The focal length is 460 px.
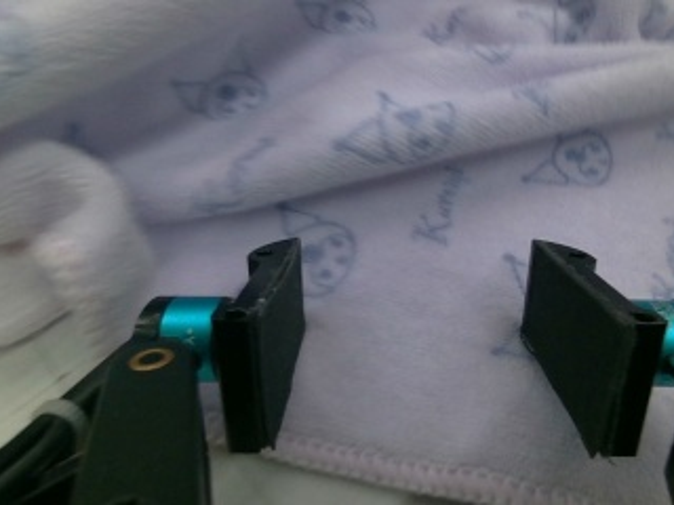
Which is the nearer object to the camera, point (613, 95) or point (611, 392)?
point (611, 392)

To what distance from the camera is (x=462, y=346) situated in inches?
3.64

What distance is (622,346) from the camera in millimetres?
64

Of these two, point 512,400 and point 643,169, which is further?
point 643,169

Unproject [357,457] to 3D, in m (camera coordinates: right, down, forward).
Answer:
(0.005, 0.045, 0.099)

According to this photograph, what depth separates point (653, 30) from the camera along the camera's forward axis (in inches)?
6.03

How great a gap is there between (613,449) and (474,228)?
0.181 ft

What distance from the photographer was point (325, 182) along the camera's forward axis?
0.101m

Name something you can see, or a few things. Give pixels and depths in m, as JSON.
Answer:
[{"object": "lilac cloth", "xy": [430, 158], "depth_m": 0.108}]

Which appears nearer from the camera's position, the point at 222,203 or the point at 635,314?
the point at 635,314

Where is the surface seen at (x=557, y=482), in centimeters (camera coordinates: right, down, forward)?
(4.6, 4.8, 9.2)

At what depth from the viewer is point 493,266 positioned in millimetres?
102

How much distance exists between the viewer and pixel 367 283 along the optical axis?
9.9 centimetres

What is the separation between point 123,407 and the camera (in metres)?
0.059

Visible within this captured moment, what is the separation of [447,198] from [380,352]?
41 millimetres

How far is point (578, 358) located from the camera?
0.242ft

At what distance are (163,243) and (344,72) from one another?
6.3cm

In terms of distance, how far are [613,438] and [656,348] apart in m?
0.015
